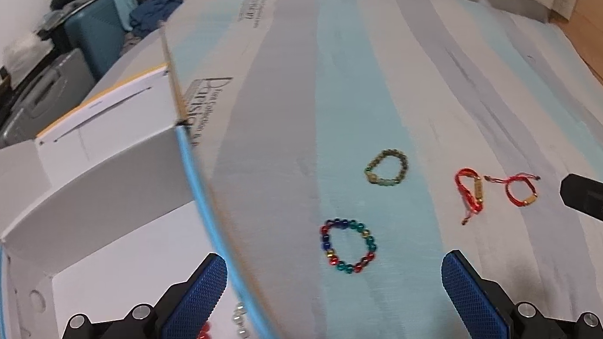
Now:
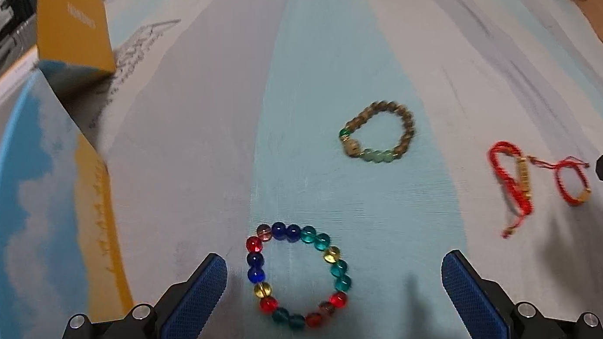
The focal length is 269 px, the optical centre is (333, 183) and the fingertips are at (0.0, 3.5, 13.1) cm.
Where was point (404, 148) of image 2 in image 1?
[402, 177]
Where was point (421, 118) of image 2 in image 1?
[412, 158]
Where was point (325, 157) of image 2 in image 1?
[358, 183]
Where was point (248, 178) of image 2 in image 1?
[315, 192]
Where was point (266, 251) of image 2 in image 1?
[331, 233]
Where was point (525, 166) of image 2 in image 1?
[480, 182]
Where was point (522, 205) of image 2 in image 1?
[473, 206]
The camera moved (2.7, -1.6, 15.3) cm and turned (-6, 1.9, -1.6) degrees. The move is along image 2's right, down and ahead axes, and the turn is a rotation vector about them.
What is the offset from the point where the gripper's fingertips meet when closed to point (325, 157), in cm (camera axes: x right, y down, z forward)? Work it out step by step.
Same point in image 1: (358, 183)
Lens distortion: small
With the camera's turn undone = (358, 183) rotated by (6, -1.9, 1.6) degrees = (350, 155)
Shift in x = 350 - 325 = 25 px
Pixels from centre = 350 - 333 = 17 px
Depth = (focal length × move right - pixels from centre × move ahead) / shift = (269 × 2.7 - 17 × 15.3) / 25 = (726.3 - 260.1) / 25 = 466.2 / 25 = 18.6 cm
Right of the camera = (x - centre x) × depth / focal length = (325 - 333) × 18.6 / 269 = -0.6 cm
Down from the camera = (y - centre y) × depth / focal length = (157 - 183) × 18.6 / 269 = -1.8 cm
From the fingertips = (right, down, depth) - fingertips = (-0.6, -1.8, 18.6) - (0.0, 3.5, 13.1) = (-0.6, -5.3, 5.5) cm
Would the fingertips close on that exact spot? no
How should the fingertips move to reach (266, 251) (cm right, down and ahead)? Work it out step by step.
Same point in image 1: (331, 233)
Lens distortion: small
With the camera's turn undone = (331, 233) rotated by (6, -1.9, 1.6) degrees = (321, 204)
Shift in x = 321 - 266 = 55 px
Pixels from centre = 321 - 333 = -12 px
Depth = (focal length × move right - pixels from centre × move ahead) / shift = (269 × 2.7 - (-12) × 15.3) / 55 = (726.3 - (-183.6)) / 55 = 909.9 / 55 = 16.5 cm
Right of the camera ≈ -4.3 cm
Down from the camera ≈ 4.3 cm
From the fingertips = (right, down, depth) - fingertips = (-4.3, 4.3, 16.5) - (0.0, 3.5, 13.1) = (-4.3, 0.8, 3.4) cm
Would the fingertips close on that exact spot? no
